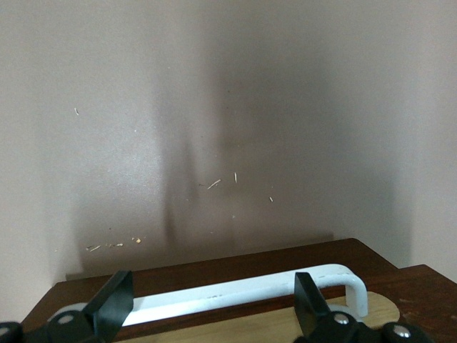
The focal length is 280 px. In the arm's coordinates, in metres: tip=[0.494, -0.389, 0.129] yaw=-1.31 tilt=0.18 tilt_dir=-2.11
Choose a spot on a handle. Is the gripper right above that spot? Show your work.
Handle: at (243, 293)
Spot straight below the gripper: (204, 205)
Gap right in the picture ≈ 0.018 m
Gap up in the picture ≈ -0.012 m
Picture right, in the arm's axes = (cos(yaw), sin(yaw)) = (cos(-1.31), sin(-1.31)) = (0.258, -0.966)
Picture up, in the arm's axes = (-sin(yaw), cos(yaw)) = (0.966, 0.258)
Move = gap right * picture right + gap up * picture up = 0.018 * (0.258, -0.966) + (-0.012) * (0.966, 0.258) = (-0.007, -0.020) m
New position = tip + move = (0.494, -0.389) + (-0.007, -0.020) = (0.487, -0.409) m
Distance to move = sqrt((-0.007)^2 + (-0.020)^2) = 0.021 m
Lined up (within 0.02 m)? 0.021 >= 0.02, so no
